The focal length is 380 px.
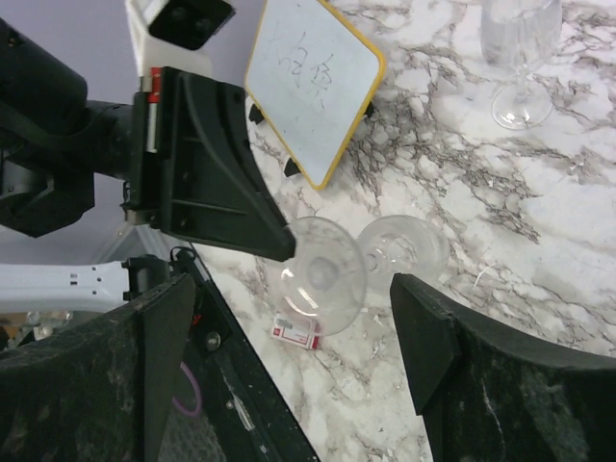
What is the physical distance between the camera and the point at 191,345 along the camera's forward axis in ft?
2.068

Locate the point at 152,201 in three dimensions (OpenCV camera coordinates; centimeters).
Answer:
(-9.9, -2.0, 23.8)

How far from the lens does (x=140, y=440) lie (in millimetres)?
97

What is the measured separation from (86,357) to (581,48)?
1.943 feet

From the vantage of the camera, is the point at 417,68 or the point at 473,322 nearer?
the point at 473,322

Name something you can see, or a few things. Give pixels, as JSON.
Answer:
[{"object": "wine glass", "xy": [322, 275]}]

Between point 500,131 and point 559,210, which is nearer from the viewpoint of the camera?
point 559,210

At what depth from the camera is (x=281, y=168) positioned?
0.640m

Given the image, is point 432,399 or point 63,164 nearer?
point 432,399

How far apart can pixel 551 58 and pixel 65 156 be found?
54.6 centimetres

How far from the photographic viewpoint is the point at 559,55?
468 mm

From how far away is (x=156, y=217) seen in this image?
0.785 feet

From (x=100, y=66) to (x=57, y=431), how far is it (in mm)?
675

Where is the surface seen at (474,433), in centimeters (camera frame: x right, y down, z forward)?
(3.4, 4.1, 7.7)

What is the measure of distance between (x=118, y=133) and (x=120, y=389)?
0.210 metres

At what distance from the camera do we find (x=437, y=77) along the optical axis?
54.3cm

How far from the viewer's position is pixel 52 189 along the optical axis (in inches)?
10.92

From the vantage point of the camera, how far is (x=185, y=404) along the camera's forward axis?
60.7cm
